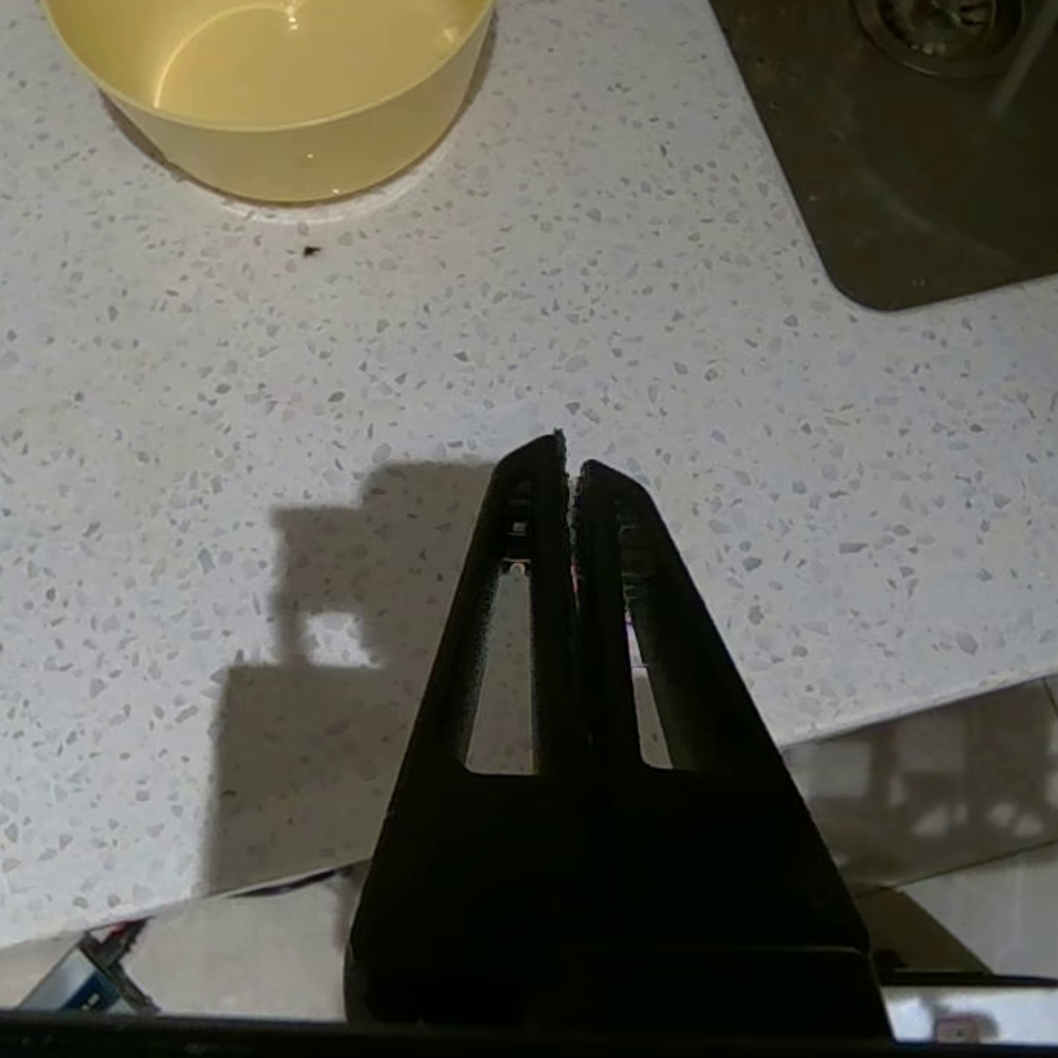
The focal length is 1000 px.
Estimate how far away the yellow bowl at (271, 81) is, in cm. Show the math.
Actual size ≈ 10.2 cm
Endpoints: (95, 81), (473, 81)
Size in the image = 473 - 95 = 378 px
Depth = focal length · actual size / size in the image = 1000 · 10.2 / 378 = 27.0 cm
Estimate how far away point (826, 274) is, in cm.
26.8
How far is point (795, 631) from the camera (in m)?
0.240
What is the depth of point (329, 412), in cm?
26.2
